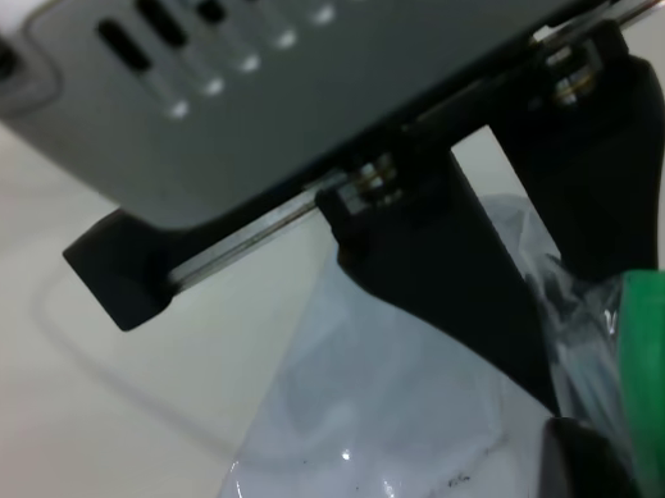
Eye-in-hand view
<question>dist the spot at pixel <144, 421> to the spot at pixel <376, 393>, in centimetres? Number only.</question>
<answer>9.6</answer>
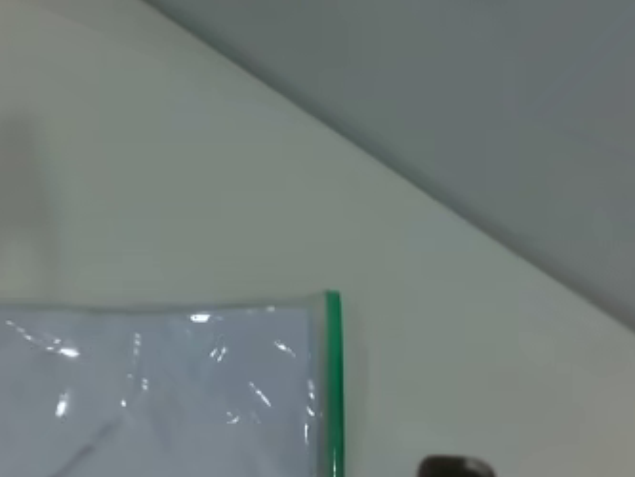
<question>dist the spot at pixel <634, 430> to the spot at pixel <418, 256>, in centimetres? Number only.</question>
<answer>16.4</answer>
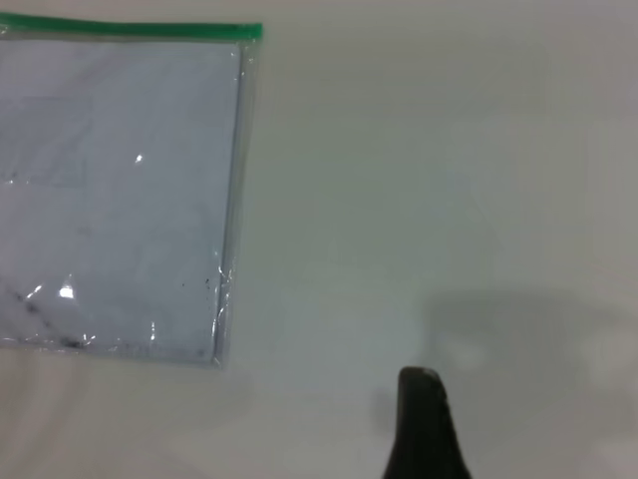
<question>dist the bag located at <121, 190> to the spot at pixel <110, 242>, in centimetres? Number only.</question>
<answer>3.8</answer>
